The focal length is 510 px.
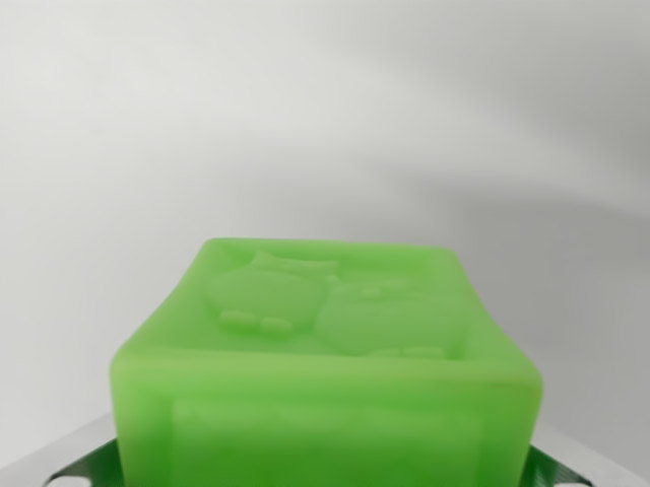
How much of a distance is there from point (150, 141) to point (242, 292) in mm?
148

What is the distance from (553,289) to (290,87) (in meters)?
0.143

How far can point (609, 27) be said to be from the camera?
0.198m

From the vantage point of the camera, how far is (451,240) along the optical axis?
0.731 feet

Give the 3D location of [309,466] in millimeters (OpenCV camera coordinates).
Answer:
(-3, 32, 74)

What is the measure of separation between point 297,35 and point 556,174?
0.119m

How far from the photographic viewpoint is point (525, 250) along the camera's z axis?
0.224 m

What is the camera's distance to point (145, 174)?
21.5 cm

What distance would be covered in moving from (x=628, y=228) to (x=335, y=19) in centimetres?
15.0

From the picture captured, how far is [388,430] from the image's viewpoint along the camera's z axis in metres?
0.071

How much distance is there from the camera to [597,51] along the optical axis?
0.659ft

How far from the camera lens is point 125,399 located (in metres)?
0.070

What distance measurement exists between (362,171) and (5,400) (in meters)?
0.199

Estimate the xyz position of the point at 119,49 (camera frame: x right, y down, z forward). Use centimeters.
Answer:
(-8.3, -7.6, 20.1)

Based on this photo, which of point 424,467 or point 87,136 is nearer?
point 424,467

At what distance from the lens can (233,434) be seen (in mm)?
72

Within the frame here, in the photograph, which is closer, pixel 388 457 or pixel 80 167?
pixel 388 457

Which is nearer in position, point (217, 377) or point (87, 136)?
point (217, 377)

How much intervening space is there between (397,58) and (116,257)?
0.145 metres

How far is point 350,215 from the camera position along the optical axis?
8.66 inches

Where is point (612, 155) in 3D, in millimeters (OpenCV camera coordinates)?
(114, -37, 212)
